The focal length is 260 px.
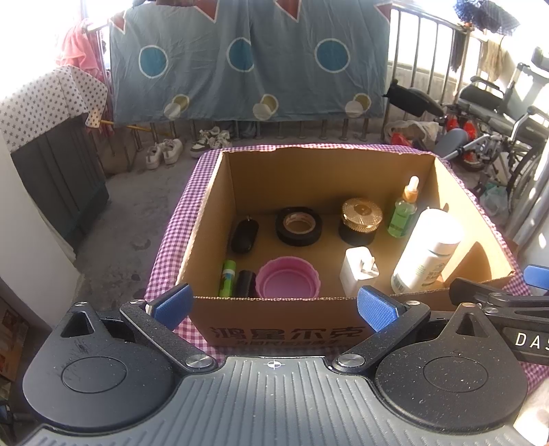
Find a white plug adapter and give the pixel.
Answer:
(357, 271)

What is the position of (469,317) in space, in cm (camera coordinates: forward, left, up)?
(7.2, -7.2, -3.4)

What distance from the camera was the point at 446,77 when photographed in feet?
3.939

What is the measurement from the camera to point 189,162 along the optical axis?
137.7 cm

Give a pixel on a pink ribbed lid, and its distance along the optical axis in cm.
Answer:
(287, 279), 28.4 cm

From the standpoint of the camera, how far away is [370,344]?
6.7 cm

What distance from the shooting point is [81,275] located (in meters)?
0.794

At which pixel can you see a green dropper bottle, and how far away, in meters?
(403, 211), 0.304 meters

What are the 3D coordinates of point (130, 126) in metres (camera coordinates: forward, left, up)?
(1.384, 0.937, 0.640)

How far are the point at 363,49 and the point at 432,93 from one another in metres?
0.584

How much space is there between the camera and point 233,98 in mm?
1337

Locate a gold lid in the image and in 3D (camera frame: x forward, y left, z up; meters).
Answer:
(361, 220), at (0.302, -0.103, 0.007)

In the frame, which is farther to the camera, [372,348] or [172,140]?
[172,140]

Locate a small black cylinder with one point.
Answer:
[246, 283]

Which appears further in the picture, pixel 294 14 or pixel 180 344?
pixel 294 14

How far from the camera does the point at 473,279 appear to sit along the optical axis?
21.5cm

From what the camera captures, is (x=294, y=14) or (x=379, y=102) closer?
(x=294, y=14)

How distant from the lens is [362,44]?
110.5 centimetres

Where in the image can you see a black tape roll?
(299, 225)

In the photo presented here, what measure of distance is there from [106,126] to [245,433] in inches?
72.40

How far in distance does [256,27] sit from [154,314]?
1.447m

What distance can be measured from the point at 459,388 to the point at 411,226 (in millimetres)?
343

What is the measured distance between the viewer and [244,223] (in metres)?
0.343
